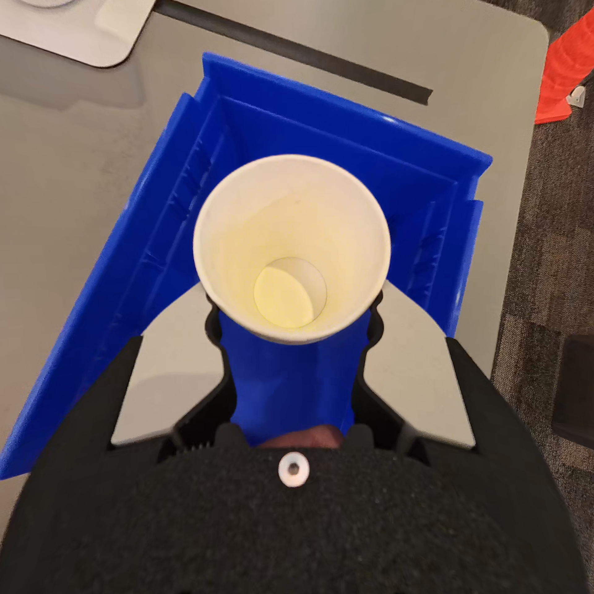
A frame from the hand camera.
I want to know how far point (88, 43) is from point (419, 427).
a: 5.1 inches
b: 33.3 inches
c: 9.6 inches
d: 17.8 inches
d
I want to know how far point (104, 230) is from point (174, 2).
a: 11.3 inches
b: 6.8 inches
a
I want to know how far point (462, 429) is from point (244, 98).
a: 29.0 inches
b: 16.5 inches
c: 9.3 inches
c
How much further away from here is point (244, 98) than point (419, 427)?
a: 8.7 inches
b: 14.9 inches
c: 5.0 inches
c
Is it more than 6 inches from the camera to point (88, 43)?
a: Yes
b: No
a
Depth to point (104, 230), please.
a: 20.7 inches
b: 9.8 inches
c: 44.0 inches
b
